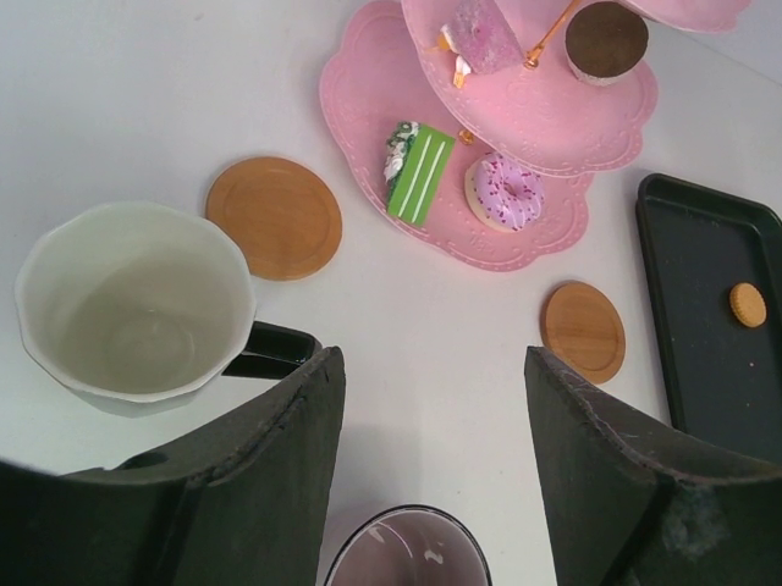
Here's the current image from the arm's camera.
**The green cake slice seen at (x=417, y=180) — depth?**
The green cake slice seen at (x=417, y=180) sits 380 millimeters from the camera.

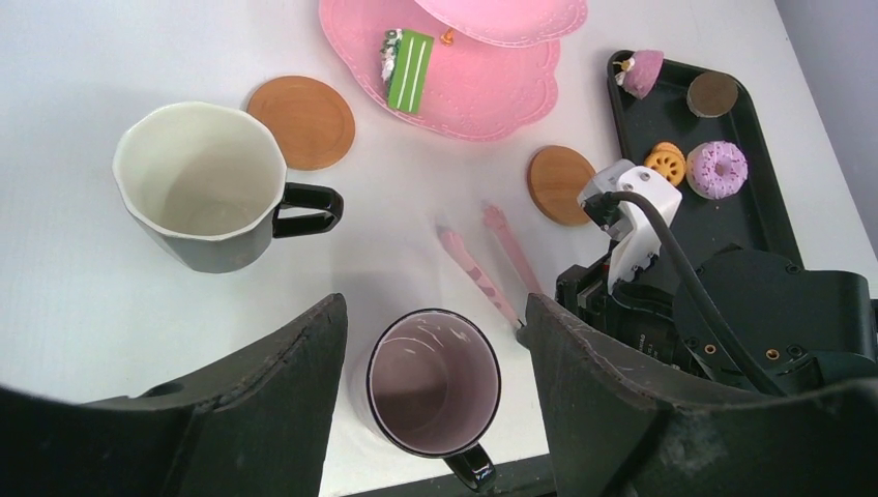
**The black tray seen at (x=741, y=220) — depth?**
The black tray seen at (x=741, y=220) sits 553 millimeters from the camera.

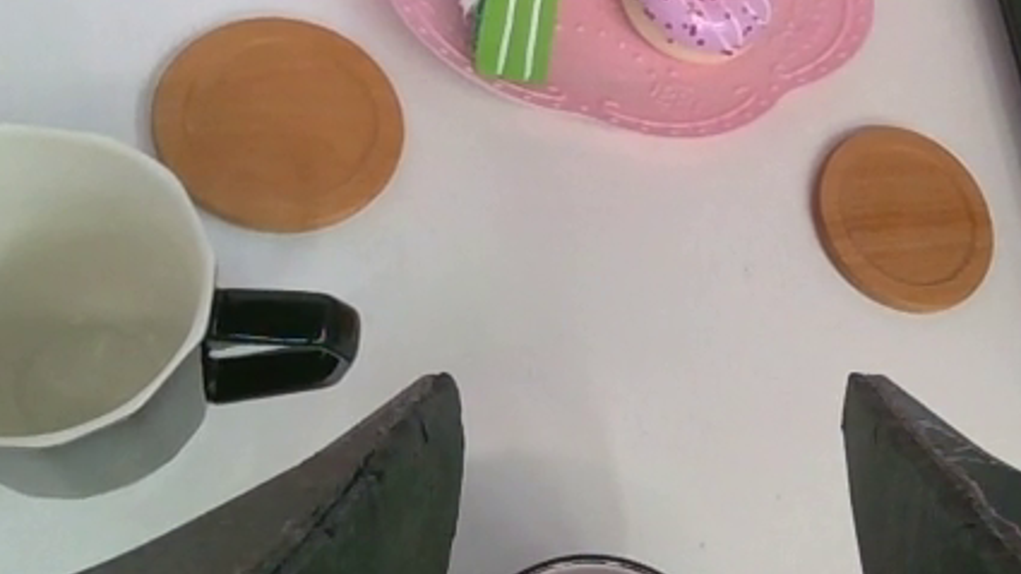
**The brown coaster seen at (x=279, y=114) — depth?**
The brown coaster seen at (x=279, y=114) sits 392 millimeters from the camera.

